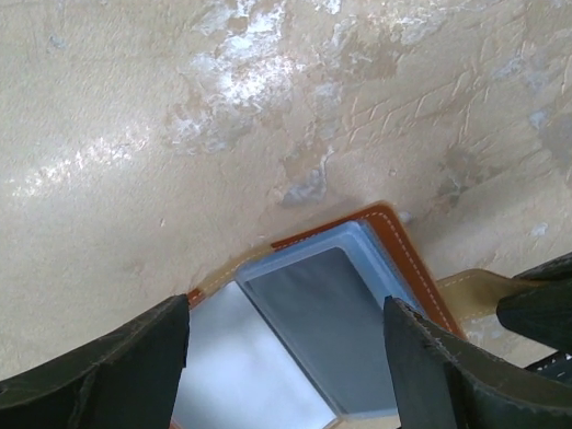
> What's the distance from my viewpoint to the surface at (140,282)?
19.7 centimeters
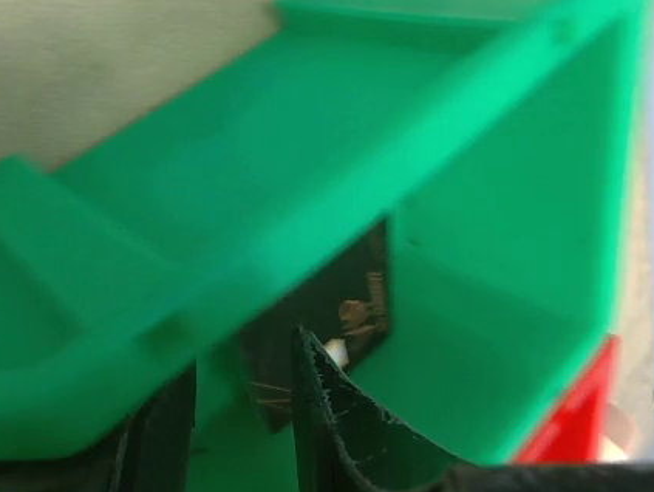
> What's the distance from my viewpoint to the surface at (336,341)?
18.2 centimeters
